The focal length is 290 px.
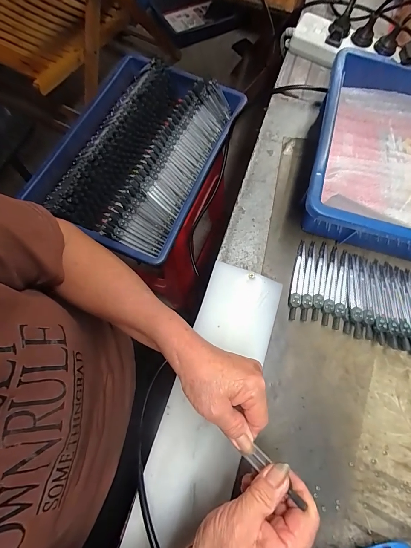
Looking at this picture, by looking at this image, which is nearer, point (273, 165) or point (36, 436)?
point (36, 436)

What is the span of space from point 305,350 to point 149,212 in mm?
338

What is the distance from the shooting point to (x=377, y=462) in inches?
12.84

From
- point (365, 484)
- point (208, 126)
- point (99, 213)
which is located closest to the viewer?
point (365, 484)

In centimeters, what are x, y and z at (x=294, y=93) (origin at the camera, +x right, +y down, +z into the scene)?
(14.6, -29.6, 47.6)

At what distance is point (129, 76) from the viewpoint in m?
0.606

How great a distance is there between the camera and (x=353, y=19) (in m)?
0.505

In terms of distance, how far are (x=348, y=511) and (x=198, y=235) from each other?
0.857 metres

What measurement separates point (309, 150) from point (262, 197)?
11.2 cm

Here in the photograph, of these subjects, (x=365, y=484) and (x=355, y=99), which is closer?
(x=365, y=484)

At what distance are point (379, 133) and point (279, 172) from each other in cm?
17.5

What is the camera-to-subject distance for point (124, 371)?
0.381m

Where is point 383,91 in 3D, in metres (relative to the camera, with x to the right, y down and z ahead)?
(0.271, -0.279, 0.442)

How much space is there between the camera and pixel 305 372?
0.352 m

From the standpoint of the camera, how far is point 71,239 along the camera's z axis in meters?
0.304

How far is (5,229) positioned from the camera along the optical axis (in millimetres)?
230

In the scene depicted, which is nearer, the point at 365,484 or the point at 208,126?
the point at 365,484

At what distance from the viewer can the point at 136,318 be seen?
281 mm

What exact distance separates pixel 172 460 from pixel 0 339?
0.212 metres

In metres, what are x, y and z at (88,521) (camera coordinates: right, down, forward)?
(-0.132, 0.280, 0.327)

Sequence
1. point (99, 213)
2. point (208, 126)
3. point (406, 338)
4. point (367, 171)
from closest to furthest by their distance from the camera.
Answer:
point (406, 338), point (367, 171), point (99, 213), point (208, 126)

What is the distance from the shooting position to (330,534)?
0.303 meters

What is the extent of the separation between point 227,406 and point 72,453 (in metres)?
0.144
